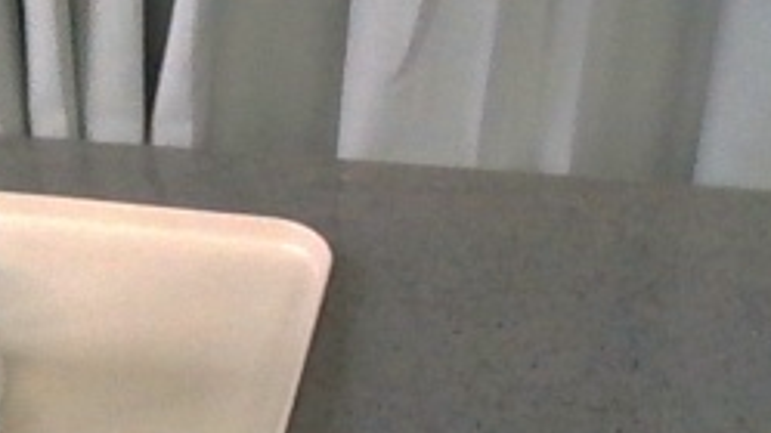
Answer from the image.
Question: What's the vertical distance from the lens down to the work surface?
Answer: Approximately 31.0 centimetres.

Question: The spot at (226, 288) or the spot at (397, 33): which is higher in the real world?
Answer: The spot at (397, 33).

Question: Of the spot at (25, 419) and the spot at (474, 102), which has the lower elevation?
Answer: The spot at (25, 419).

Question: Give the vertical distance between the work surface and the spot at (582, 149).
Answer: Approximately 1.9 centimetres.

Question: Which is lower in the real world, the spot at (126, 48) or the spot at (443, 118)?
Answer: The spot at (443, 118).

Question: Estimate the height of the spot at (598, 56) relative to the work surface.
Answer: Approximately 7.5 centimetres.

